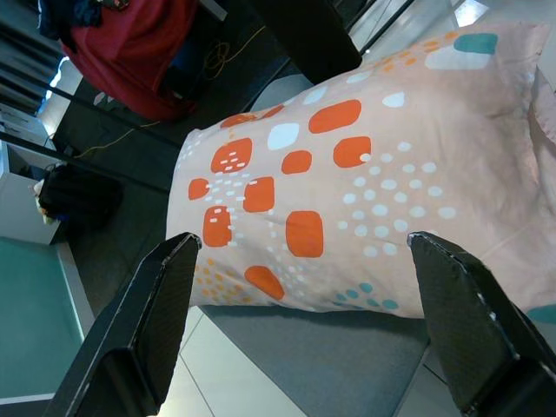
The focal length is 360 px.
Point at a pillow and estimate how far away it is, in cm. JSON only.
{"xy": [304, 193], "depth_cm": 49.0}
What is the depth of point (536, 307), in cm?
33.3
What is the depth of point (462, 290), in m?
0.082
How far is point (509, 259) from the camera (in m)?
0.346
